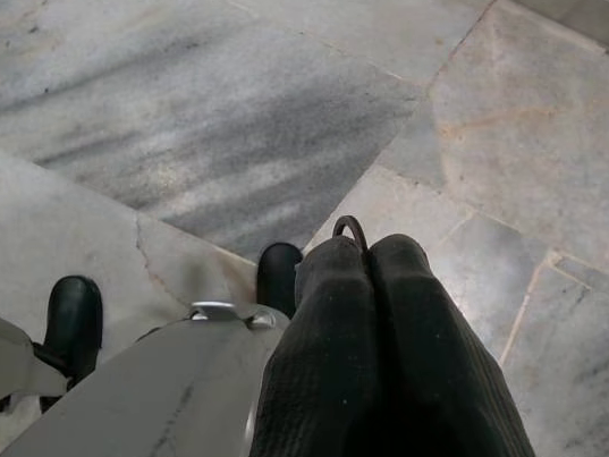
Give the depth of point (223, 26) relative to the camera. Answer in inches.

25.2 in.

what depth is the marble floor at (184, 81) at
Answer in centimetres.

63.9 cm.

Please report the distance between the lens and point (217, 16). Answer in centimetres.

64.1 cm.

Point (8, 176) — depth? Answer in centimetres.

63.6 cm.

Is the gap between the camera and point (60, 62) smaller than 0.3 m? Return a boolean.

False

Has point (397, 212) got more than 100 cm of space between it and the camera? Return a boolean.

False

